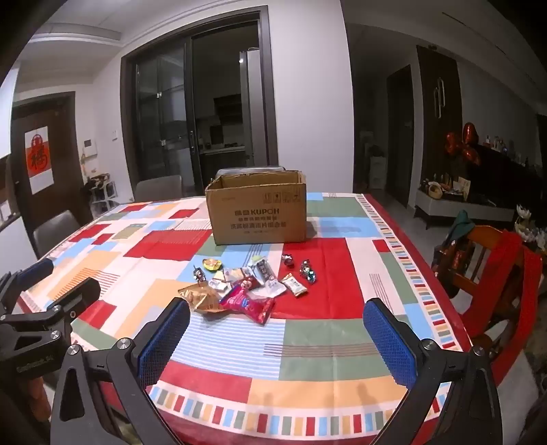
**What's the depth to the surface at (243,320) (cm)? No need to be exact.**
~31 cm

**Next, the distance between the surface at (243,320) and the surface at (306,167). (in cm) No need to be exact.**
~146 cm

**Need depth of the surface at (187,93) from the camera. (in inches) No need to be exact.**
~56 in

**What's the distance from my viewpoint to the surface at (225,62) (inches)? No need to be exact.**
~104 in

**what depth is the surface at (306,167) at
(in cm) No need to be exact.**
~158 cm

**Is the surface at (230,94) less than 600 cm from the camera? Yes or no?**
yes

